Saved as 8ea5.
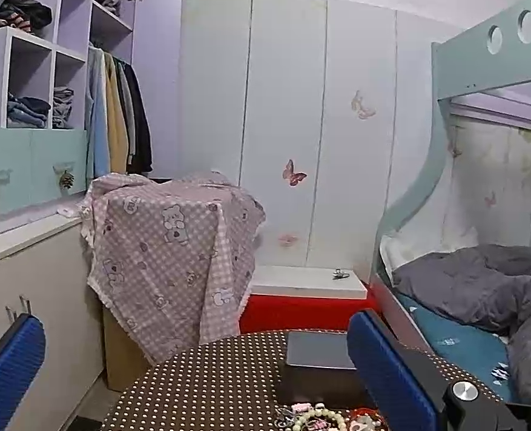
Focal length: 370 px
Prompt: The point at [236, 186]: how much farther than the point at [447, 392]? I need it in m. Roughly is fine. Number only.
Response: 1.7

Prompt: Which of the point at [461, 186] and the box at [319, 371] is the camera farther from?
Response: point at [461, 186]

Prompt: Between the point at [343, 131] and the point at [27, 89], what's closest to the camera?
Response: point at [27, 89]

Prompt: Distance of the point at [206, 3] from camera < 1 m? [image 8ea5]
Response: nope

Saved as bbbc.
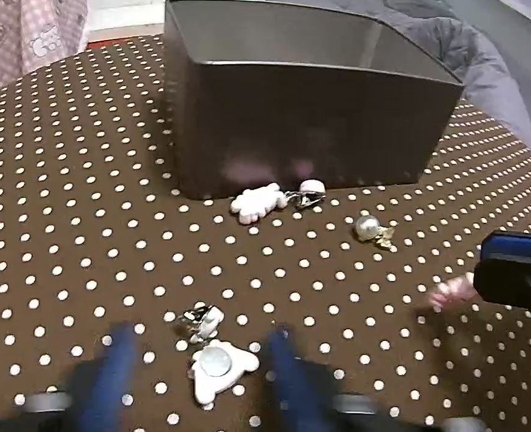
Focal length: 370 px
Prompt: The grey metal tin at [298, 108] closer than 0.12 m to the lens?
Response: nope

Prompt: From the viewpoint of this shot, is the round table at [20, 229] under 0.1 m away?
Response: nope

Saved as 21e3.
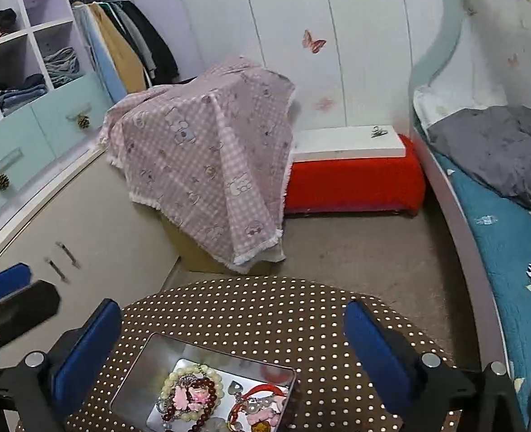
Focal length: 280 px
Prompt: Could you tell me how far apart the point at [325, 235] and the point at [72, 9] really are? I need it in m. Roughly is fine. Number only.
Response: 1.6

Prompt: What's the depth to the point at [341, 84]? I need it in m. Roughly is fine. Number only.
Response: 1.3

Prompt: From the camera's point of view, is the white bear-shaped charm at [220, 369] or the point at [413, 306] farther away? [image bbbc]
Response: point at [413, 306]

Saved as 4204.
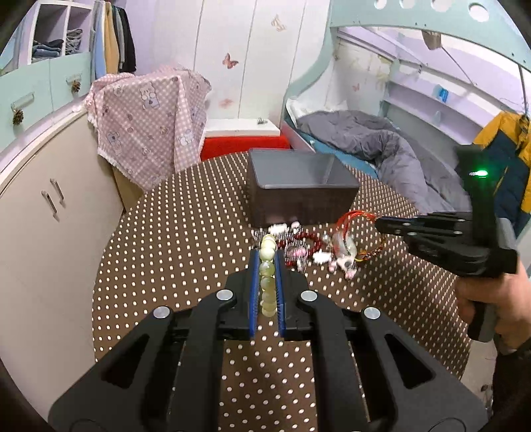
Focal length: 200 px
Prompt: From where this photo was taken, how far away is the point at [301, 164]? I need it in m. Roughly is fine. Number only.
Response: 0.3

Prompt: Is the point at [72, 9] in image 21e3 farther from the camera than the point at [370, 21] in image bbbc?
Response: yep

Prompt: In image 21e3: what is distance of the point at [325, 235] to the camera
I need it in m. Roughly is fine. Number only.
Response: 1.4

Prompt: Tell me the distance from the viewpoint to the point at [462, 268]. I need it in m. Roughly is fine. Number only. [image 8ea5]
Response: 1.6

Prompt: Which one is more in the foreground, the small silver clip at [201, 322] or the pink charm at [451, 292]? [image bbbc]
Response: small silver clip

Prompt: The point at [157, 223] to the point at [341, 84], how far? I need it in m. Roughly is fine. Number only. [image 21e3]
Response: 1.2

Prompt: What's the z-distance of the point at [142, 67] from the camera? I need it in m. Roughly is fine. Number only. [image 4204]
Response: 1.0

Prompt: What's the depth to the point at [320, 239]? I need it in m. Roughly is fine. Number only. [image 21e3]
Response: 1.4

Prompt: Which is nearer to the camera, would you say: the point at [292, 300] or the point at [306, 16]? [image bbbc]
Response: point at [292, 300]

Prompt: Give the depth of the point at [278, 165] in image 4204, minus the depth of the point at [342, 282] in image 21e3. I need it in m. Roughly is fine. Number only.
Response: -0.9

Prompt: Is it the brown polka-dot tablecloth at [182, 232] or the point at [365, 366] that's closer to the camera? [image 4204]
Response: point at [365, 366]

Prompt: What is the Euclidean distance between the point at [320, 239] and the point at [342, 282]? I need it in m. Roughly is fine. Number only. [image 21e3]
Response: 0.3

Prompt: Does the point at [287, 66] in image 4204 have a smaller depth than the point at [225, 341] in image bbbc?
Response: nope

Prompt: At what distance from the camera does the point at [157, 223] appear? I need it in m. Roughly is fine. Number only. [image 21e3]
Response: 1.2

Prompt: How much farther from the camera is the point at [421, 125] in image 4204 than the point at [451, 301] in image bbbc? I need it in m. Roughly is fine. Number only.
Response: 1.3

